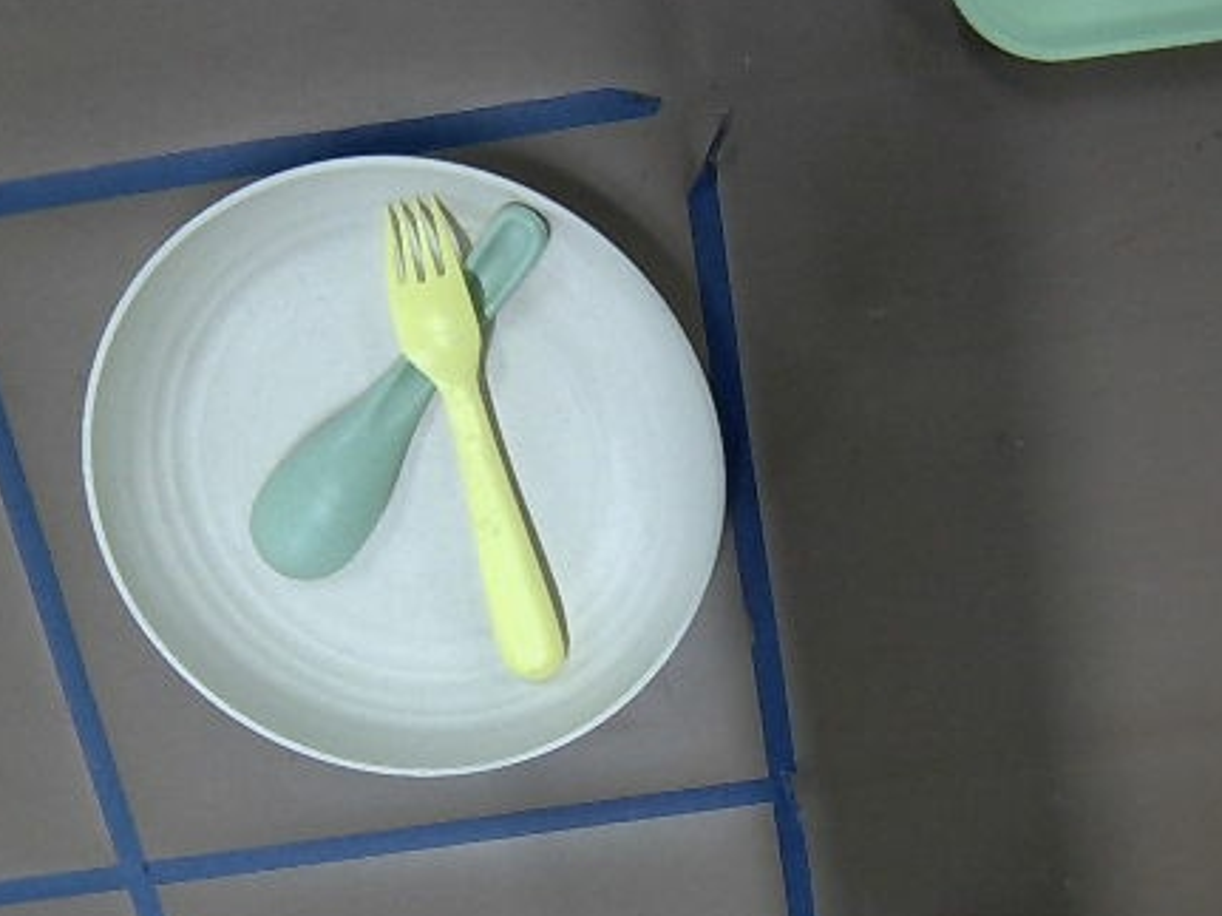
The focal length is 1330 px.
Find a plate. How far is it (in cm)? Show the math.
Position in the image: (248, 330)
Endpoints: (86, 466), (721, 466)
Apparent size = 721 - 86 = 635 px
Physical size ~ 20.1 cm
Distance = focal length * physical size / apparent size = 1330 * 20.1 / 635 = 42.1 cm
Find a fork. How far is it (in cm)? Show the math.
Position in the image: (432, 296)
Endpoints: (403, 202), (534, 678)
Apparent size = sqrt((534 - 403)**2 + (678 - 202)**2) = 494 px
Physical size ~ 15.9 cm
Distance = focal length * physical size / apparent size = 1330 * 15.9 / 494 = 42.8 cm
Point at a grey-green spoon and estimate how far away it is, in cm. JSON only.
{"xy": [318, 506], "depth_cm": 43.0}
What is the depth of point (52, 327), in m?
0.430
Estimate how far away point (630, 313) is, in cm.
42.3
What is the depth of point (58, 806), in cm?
48.3
